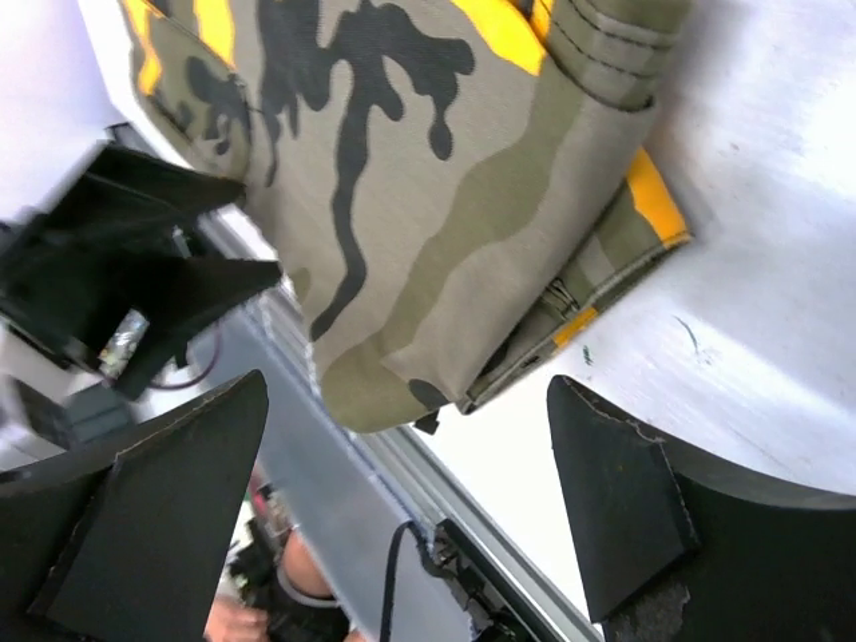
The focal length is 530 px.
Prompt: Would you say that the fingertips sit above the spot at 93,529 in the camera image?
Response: Yes.

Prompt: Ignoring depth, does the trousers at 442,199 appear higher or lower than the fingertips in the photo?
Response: Higher.

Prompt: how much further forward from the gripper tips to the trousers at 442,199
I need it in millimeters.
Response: Roughly 76 mm.

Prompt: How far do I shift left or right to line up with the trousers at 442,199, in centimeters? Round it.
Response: Right 1 cm.

